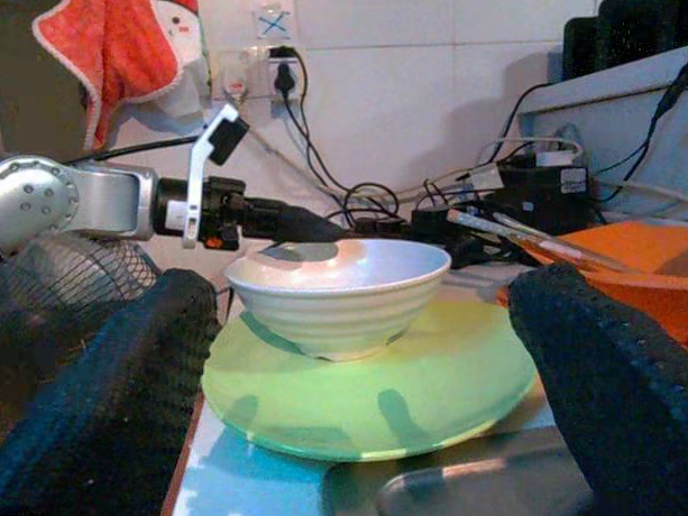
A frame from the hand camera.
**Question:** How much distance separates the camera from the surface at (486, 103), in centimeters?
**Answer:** 84.2 cm.

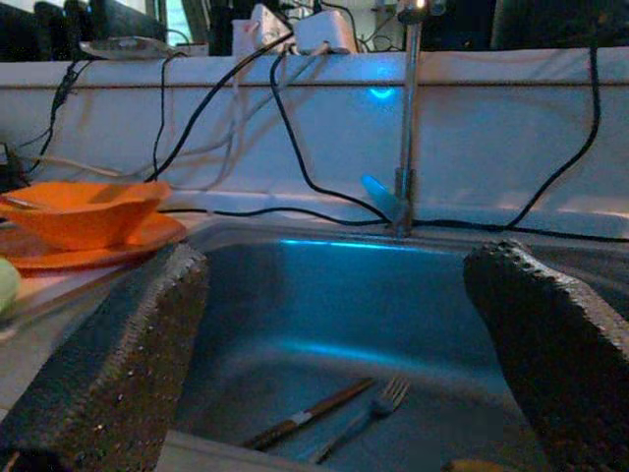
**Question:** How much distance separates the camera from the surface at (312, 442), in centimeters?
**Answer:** 43.3 cm.

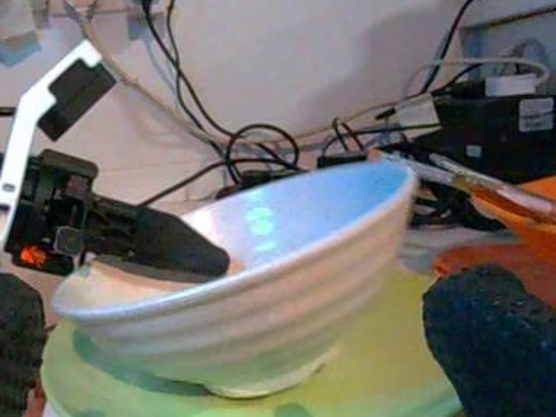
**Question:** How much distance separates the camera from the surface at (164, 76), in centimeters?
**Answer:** 78.5 cm.

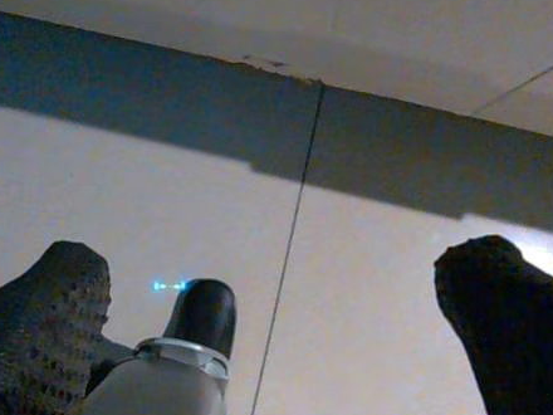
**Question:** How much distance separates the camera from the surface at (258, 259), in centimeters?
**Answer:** 62.0 cm.

